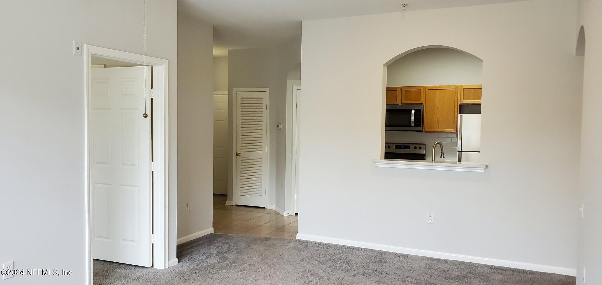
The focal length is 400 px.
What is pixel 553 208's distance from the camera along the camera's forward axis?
3754mm

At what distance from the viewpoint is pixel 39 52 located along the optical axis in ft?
8.62

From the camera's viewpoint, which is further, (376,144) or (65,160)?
(376,144)

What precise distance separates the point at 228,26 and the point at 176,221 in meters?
2.50

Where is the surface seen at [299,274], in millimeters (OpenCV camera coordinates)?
(-18, 1218, 3684)

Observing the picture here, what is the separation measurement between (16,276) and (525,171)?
421 centimetres

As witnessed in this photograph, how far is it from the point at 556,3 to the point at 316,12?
227 cm

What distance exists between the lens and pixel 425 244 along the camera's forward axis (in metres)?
4.23

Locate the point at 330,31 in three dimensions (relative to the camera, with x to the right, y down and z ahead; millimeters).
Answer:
(335, -1265, 4559)

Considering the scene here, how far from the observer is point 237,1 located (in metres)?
3.92

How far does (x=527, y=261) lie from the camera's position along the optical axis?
3838 mm

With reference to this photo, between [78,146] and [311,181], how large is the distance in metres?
2.57

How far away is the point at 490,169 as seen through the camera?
13.0ft

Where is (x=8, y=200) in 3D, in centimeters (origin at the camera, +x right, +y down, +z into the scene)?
(-183, 36, 250)

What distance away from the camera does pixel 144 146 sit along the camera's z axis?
369 centimetres

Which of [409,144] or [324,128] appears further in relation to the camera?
[409,144]

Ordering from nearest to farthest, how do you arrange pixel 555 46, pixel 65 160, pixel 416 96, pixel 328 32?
pixel 65 160
pixel 555 46
pixel 328 32
pixel 416 96

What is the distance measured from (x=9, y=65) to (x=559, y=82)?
437 centimetres

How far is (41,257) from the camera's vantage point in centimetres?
269

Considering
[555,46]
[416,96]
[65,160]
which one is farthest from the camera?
[416,96]

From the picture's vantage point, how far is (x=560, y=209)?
147 inches

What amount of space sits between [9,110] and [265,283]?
2.29 meters

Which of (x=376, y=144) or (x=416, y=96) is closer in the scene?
(x=376, y=144)
